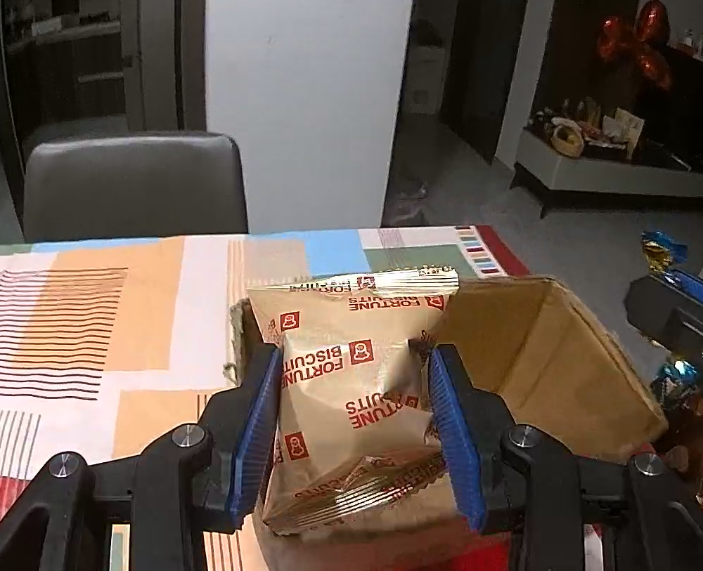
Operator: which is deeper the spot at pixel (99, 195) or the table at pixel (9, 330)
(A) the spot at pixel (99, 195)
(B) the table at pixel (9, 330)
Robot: A
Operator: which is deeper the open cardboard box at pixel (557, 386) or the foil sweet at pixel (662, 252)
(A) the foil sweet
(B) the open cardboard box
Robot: B
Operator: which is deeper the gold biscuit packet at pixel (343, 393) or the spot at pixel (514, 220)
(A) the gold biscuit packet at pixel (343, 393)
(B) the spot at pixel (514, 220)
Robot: B
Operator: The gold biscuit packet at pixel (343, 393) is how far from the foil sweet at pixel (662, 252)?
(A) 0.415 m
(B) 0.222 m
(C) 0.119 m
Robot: C
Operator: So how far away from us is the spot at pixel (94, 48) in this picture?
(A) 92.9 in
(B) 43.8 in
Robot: A
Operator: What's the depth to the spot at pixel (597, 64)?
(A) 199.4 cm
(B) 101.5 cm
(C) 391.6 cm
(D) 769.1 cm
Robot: A
